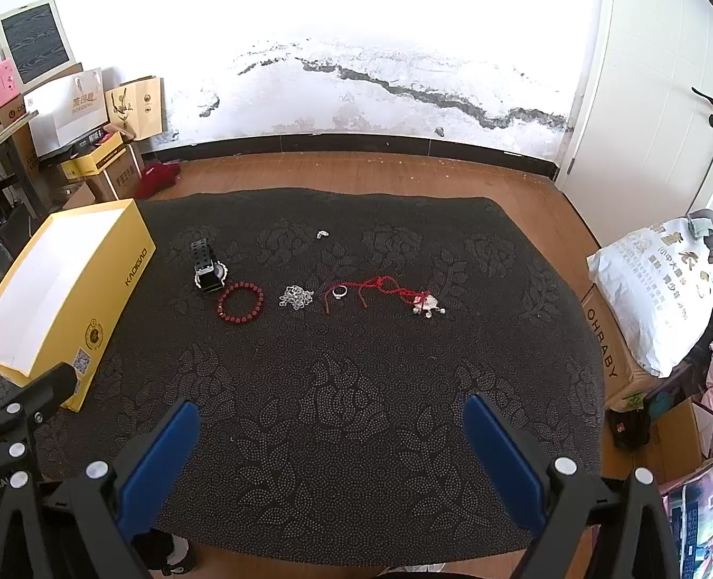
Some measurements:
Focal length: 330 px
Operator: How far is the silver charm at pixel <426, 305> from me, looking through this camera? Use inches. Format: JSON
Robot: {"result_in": 16}
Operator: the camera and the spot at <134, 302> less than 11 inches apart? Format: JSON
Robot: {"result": false}
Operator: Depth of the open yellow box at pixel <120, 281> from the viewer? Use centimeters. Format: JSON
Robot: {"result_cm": 38}
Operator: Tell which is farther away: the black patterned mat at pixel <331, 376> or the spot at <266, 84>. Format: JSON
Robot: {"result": "spot at <266, 84>"}
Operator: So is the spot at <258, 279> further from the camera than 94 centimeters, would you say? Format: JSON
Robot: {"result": false}
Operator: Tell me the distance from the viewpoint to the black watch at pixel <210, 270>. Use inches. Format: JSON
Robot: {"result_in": 15}
